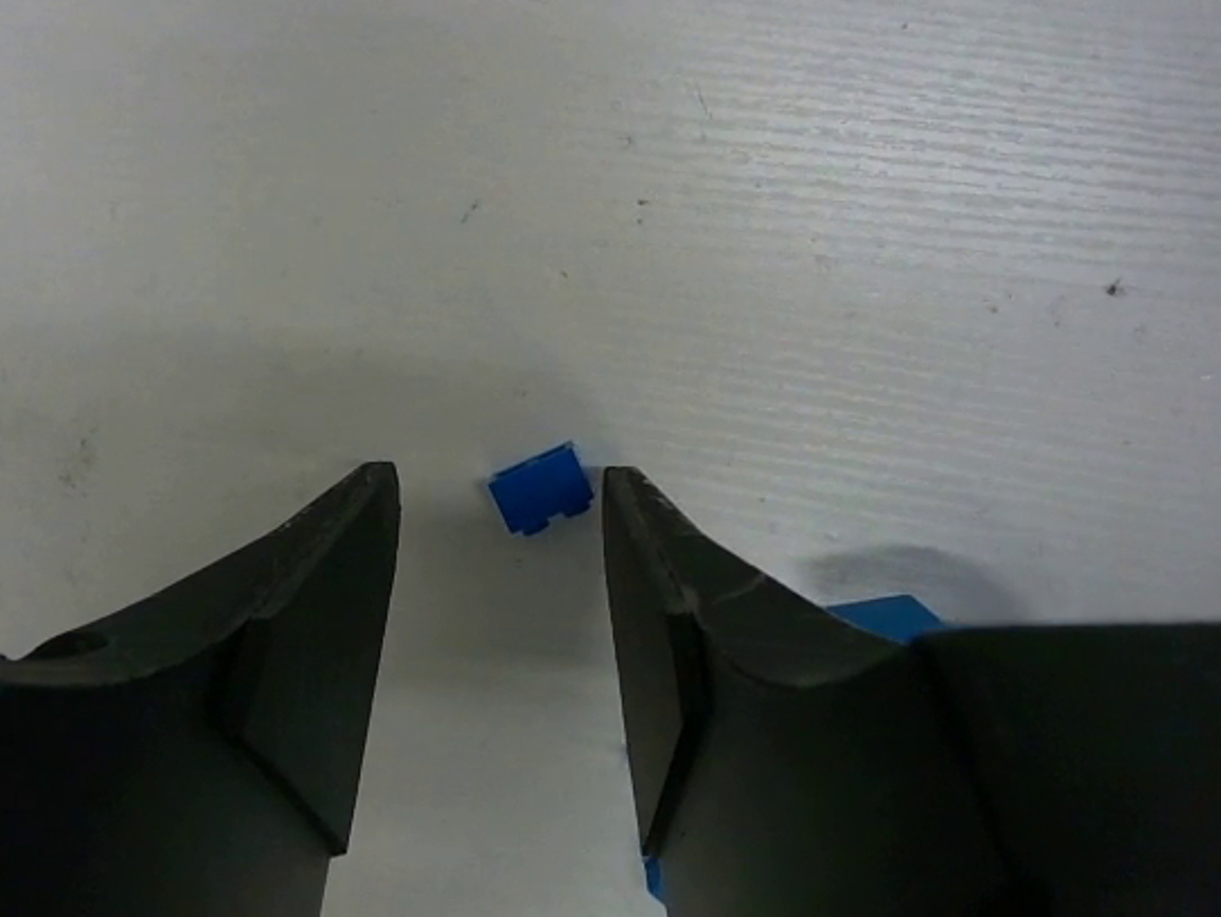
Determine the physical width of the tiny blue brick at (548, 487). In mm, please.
11 millimeters

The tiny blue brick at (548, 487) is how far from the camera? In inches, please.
6.0 inches

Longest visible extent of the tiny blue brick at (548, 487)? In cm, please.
1.6 centimeters

